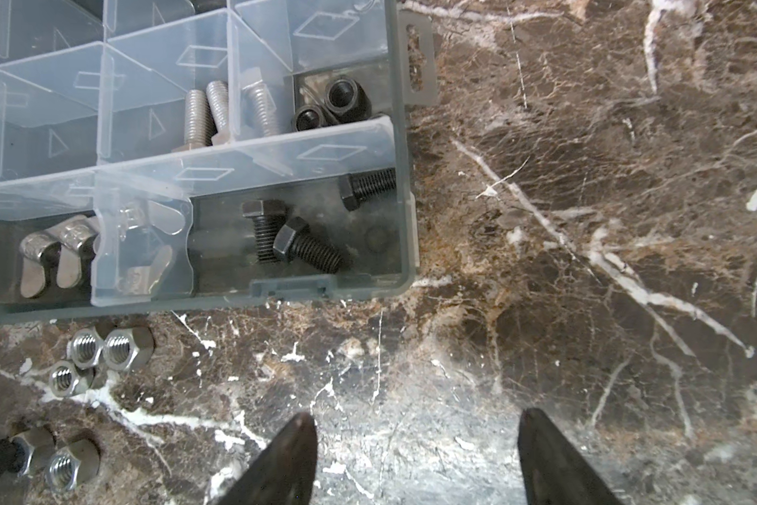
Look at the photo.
Tell me the sideways offset of the hex nut at (x=34, y=442) relative to the end effector. A rough figure will do. Use a full sentence.
Answer:
The lateral move that lines the hand up with the hex nut at (x=34, y=442) is 247 mm left.
Q: fingertip offset to the bolt at (x=265, y=210) in gripper frame? A rough figure will do. Use a full sentence.
Answer:
In gripper coordinates, the offset from the fingertips to the bolt at (x=265, y=210) is 81 mm left, 18 mm up and 108 mm forward.
Tell me how much farther the gripper must advance to line up with the hex nut at (x=34, y=442). A rough figure will do. Use a full sentence.
Answer:
Along the tool axis, the hex nut at (x=34, y=442) sits beyond the tool tip by 78 mm.
which way in the cam pic up or down so the jaws face the hex nut at (x=34, y=442)
Use a full sentence.
Answer:
In the camera picture, the vertical way to aim at the hex nut at (x=34, y=442) is down.
